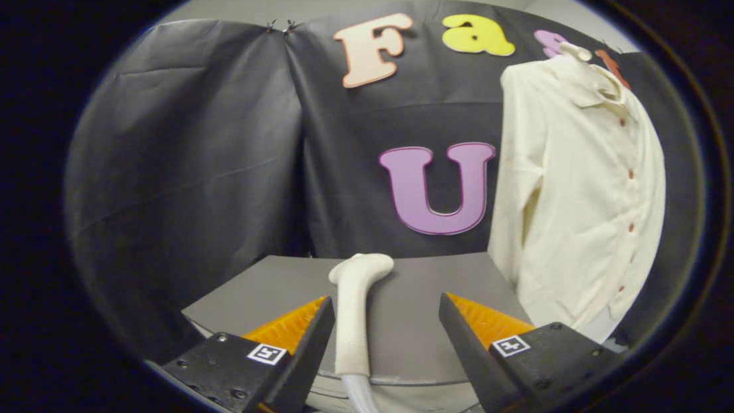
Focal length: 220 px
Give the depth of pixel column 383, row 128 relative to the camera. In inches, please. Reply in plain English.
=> The distance between the lens and pixel column 383, row 128 is 22.6in.
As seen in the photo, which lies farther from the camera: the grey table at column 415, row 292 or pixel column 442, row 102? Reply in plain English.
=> Of the grey table at column 415, row 292 and pixel column 442, row 102, the one farther from the camera is pixel column 442, row 102.
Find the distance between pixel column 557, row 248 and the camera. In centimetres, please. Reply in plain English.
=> Relative to the camera, pixel column 557, row 248 sits at a depth of 19.6cm.
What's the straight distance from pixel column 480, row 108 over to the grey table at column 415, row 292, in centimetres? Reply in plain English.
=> Measured point to point, pixel column 480, row 108 and the grey table at column 415, row 292 are 53.9cm apart.
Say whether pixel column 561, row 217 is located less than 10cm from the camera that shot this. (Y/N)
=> N
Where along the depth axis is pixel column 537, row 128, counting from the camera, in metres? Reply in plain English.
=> Pixel column 537, row 128 has a depth from the camera of 0.195m.
